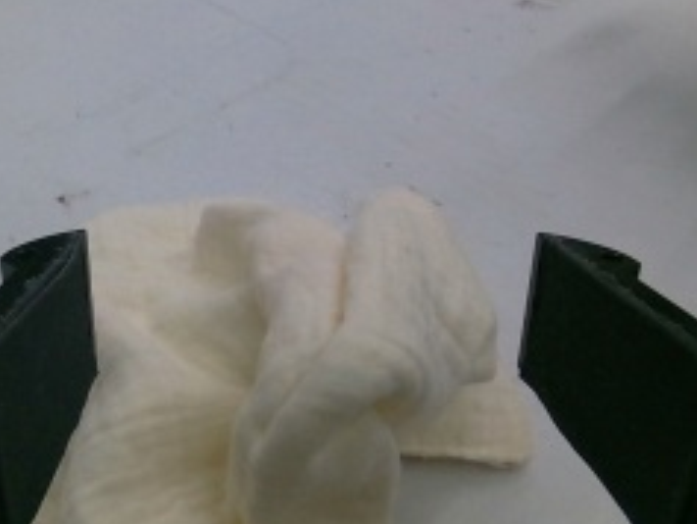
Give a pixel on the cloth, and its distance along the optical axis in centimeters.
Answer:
[272,375], 11.5 centimeters

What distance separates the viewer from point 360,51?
14.16 inches

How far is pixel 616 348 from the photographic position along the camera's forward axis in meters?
0.088

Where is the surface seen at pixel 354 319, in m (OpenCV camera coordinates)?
(0.001, 0.011, 0.127)

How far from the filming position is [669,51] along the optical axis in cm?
42.0

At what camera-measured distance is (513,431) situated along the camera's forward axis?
0.692 feet

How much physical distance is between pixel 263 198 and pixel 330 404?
0.515 feet

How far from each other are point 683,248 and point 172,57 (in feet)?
0.837

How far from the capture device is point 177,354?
0.468ft

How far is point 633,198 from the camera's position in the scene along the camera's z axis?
1.012 feet

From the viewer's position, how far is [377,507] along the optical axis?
121 millimetres

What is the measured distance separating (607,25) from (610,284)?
0.400m

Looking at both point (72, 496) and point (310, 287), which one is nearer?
point (72, 496)

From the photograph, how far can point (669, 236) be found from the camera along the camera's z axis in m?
0.294

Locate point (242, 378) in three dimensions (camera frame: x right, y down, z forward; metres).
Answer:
(-0.023, 0.025, 0.139)

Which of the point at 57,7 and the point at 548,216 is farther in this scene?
the point at 57,7

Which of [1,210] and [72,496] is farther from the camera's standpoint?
[1,210]

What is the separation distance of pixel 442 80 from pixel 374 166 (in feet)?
0.297
